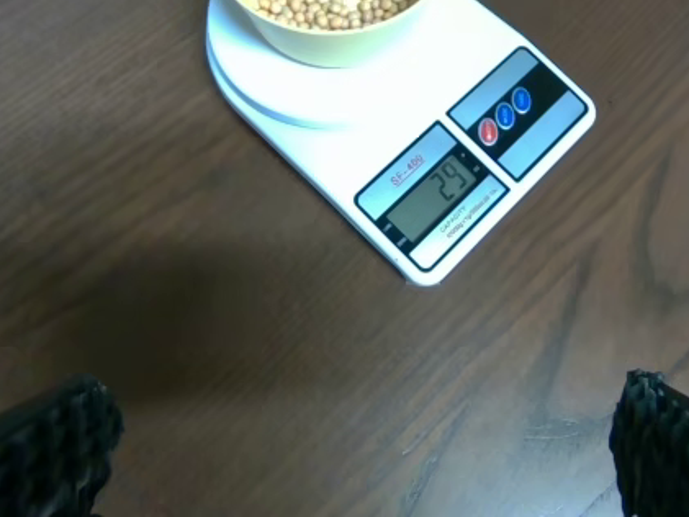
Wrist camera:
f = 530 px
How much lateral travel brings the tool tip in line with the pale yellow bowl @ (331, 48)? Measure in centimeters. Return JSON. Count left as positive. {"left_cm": 1.9}
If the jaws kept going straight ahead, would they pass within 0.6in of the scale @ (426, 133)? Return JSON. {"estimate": false}
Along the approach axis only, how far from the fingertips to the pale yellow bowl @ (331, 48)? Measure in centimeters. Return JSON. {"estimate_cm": 19.5}
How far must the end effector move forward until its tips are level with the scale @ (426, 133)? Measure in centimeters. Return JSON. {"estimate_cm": 21.2}
